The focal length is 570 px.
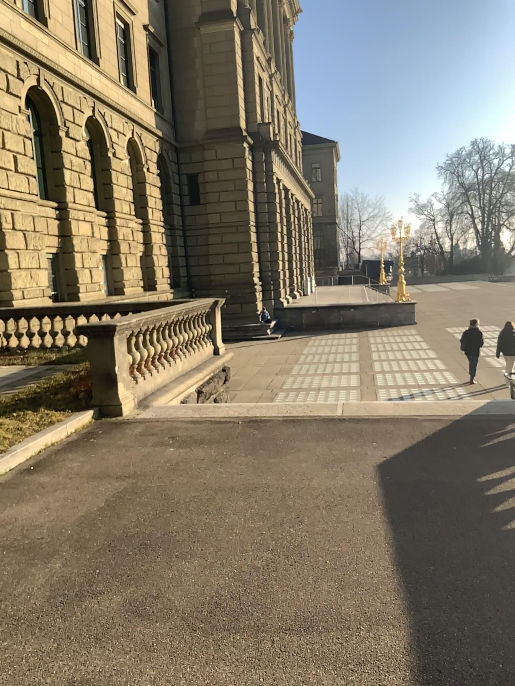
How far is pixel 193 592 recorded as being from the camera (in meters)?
2.78

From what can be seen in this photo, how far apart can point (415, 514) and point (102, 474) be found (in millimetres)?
2370

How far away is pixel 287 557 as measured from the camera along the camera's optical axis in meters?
3.07

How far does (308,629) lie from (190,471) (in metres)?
2.13

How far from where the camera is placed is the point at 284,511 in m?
3.65

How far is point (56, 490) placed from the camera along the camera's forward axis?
4156 millimetres

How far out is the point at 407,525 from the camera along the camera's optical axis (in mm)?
3365

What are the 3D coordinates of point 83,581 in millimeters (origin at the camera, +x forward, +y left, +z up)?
(2918, 884, -1257)

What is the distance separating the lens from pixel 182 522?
356cm

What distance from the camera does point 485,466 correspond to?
422 centimetres

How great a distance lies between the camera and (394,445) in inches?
191

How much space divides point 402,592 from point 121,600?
1339mm

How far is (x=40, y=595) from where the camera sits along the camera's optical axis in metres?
2.81

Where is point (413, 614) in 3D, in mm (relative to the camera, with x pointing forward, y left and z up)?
(2527, -693, -1231)

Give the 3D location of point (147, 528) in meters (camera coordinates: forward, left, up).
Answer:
(3.50, 0.67, -1.18)
